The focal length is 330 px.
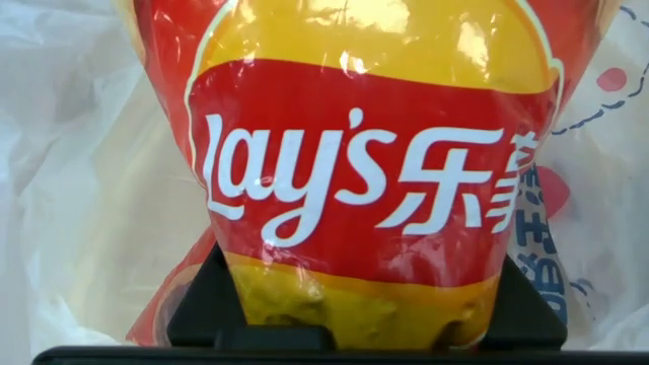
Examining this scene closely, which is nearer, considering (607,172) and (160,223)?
(607,172)

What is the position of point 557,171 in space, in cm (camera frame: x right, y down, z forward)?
(10.3, -0.5, 14.6)

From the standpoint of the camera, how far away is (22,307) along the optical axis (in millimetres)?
220

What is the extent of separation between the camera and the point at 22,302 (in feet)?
0.73

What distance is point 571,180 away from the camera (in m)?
0.14

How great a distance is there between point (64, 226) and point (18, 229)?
4.5 cm

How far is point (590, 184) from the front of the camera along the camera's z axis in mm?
135

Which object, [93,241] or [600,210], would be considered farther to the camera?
[93,241]

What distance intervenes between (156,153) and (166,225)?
0.178 ft

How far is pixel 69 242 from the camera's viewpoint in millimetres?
237

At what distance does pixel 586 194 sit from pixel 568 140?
24 millimetres

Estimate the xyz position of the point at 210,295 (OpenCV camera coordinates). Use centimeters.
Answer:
(-2.6, 2.5, 7.4)

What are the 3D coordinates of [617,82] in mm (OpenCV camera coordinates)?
(117, -41, 133)

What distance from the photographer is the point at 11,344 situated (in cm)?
21.4

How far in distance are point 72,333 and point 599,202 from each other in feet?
0.96

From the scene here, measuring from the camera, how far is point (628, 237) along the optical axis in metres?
0.12

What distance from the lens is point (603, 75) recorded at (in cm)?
13.7

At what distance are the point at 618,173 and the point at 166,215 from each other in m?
0.24

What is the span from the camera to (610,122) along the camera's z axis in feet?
0.43
